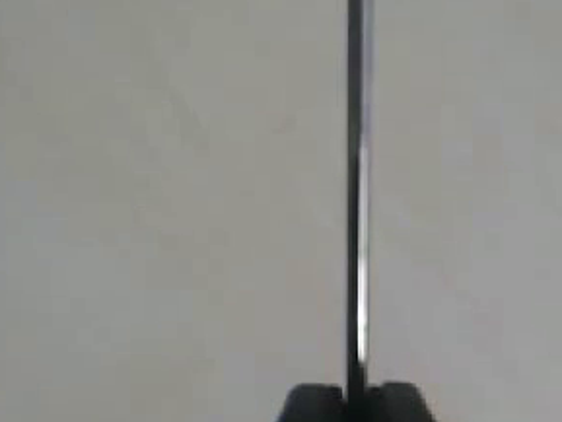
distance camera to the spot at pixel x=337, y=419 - 105 mm
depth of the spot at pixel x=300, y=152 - 270 mm
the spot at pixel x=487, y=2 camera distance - 271 mm
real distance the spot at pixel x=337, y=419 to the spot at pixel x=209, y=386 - 175 mm
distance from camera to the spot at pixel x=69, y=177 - 264 mm
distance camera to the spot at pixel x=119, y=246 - 268 mm
